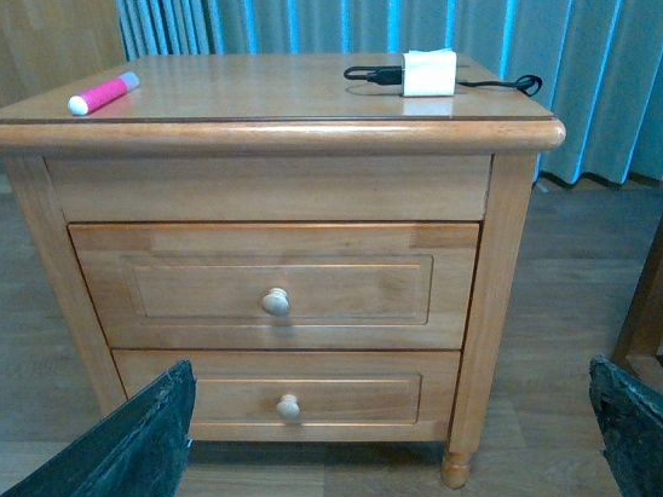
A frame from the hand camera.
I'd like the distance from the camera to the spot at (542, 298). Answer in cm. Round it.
Maybe 104 centimeters.
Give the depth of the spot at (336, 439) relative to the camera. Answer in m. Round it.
It's about 0.58 meters away.
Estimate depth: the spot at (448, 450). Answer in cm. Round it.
59 centimeters from the camera.
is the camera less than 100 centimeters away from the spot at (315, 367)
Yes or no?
Yes
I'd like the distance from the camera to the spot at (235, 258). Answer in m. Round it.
That's 0.45 meters.
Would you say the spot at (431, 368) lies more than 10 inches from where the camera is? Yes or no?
Yes
